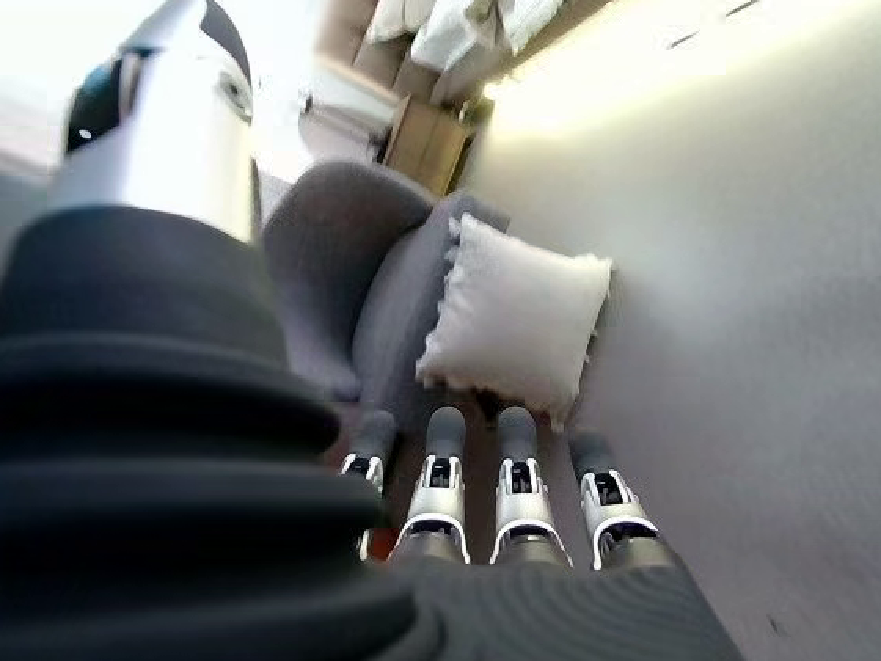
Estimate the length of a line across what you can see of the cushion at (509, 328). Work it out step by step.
Actual size ~ 36.3 cm
Endpoints: (490, 389), (535, 247)
Size in pixels = sqrt((535 - 490)**2 + (389 - 247)**2) = 149 px
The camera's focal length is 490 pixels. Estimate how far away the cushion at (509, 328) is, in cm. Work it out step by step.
Depth = focal length * actual size / size in pixels = 490 * 36.3 / 149 = 119.4 cm
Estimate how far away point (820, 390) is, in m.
0.75
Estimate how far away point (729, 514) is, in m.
0.78
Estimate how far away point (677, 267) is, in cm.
107.7
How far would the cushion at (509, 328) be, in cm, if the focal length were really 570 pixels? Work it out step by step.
Depth = focal length * actual size / size in pixels = 570 * 36.3 / 149 = 138.9 cm
